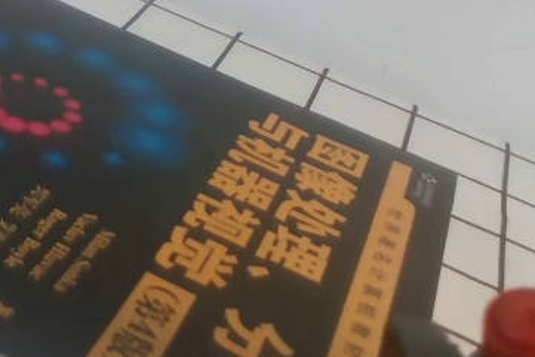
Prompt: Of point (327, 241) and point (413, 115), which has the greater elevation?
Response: point (327, 241)

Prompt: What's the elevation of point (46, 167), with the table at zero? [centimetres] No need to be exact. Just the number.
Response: 3

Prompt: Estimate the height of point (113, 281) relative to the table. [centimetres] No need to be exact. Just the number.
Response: 3

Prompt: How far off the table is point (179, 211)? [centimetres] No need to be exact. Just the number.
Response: 3

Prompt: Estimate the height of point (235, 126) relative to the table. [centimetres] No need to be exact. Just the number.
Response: 3

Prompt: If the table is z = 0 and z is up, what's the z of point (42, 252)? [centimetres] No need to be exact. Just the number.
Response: 3

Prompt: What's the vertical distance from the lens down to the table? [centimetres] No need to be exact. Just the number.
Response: 18

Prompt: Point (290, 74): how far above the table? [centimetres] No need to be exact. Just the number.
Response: 0

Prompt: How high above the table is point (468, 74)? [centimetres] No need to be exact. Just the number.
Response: 2

